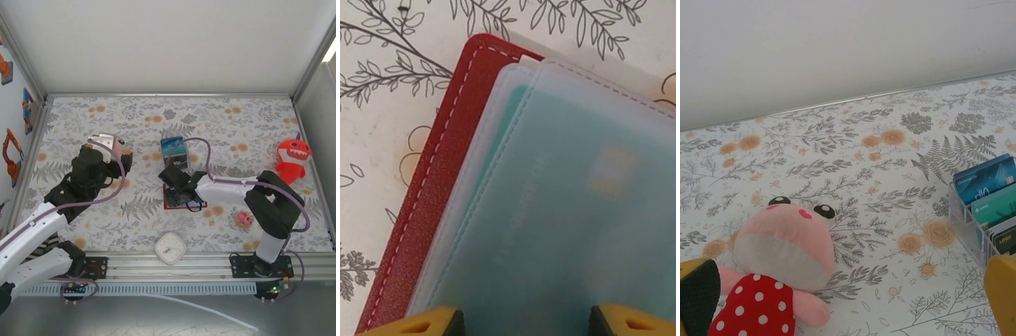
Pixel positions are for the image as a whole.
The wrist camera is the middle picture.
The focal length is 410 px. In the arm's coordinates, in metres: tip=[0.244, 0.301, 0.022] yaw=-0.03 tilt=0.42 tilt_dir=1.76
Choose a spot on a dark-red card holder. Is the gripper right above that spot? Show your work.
Dark-red card holder: pixel (426, 210)
Going straight down, the gripper lands at: (528, 323)
Error right in the image: about -0.026 m
Error up in the image: about 0.025 m
Image right, in the arm's axes = (cos(yaw), sin(yaw)) = (cos(-0.03), sin(-0.03)) = (1.000, -0.030)
Image up, in the arm's axes = (-sin(yaw), cos(yaw)) = (0.030, 1.000)
Move = error right * image right + error up * image up = -0.026 * (1.000, -0.030) + 0.025 * (0.030, 1.000) = (-0.025, 0.026) m
Target = tip + move = (0.244, 0.301) + (-0.025, 0.026) = (0.219, 0.327) m
Length of the move = sqrt((-0.025)^2 + 0.026^2) = 0.036 m
Lined up (within 0.02 m)? 0.036 >= 0.02, so no
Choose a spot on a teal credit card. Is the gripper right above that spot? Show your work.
Teal credit card: pixel (607, 210)
Going straight down, the gripper lands at: (528, 323)
Error right in the image: about 0.018 m
Error up in the image: about 0.027 m
Image right, in the arm's axes = (cos(yaw), sin(yaw)) = (cos(-0.03), sin(-0.03)) = (1.000, -0.030)
Image up, in the arm's axes = (-sin(yaw), cos(yaw)) = (0.030, 1.000)
Move = error right * image right + error up * image up = 0.018 * (1.000, -0.030) + 0.027 * (0.030, 1.000) = (0.019, 0.026) m
Target = tip + move = (0.244, 0.301) + (0.019, 0.026) = (0.263, 0.327) m
Length of the move = sqrt(0.019^2 + 0.026^2) = 0.032 m
Lined up (within 0.02 m)? 0.032 >= 0.02, so no
